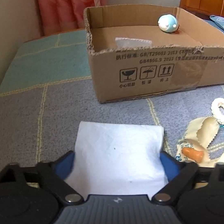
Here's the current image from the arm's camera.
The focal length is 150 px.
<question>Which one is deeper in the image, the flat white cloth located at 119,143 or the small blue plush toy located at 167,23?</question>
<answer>The small blue plush toy.</answer>
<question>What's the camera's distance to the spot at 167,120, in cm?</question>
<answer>18.7 cm.</answer>
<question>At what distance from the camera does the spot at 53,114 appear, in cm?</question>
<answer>19.7 cm.</answer>
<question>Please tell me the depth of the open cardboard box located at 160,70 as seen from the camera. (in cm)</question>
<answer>17.4 cm.</answer>
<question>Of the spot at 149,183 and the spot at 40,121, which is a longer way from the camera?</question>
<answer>The spot at 40,121.</answer>
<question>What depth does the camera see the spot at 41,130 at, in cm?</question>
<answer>18.2 cm.</answer>
